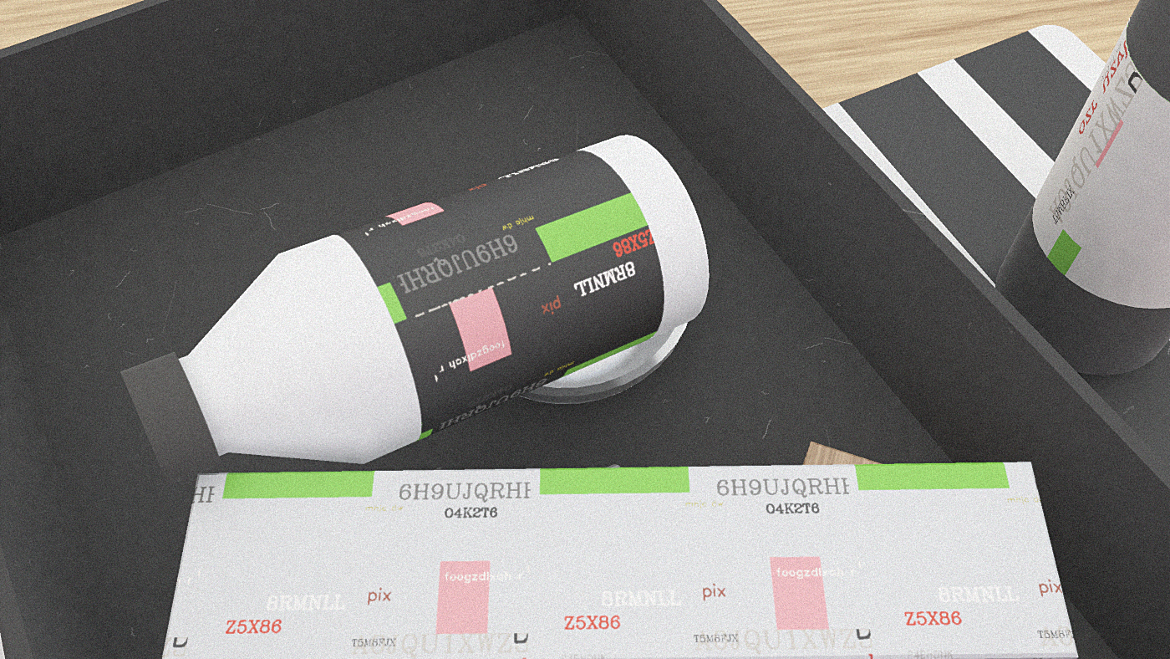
Would you say the bottle seen at (434, 314) sits under 50 centimetres away from the camera?
Yep.
Please tell me the depth of the point at (62, 593) as seen from the camera. [centimeters] Just the number.
28.9
How far back from the lens is the point at (996, 282)? [centimeters] Just the number.
38.8
What's the range from the camera to the point at (1129, 125)? [centimeters] Just the number.
29.4
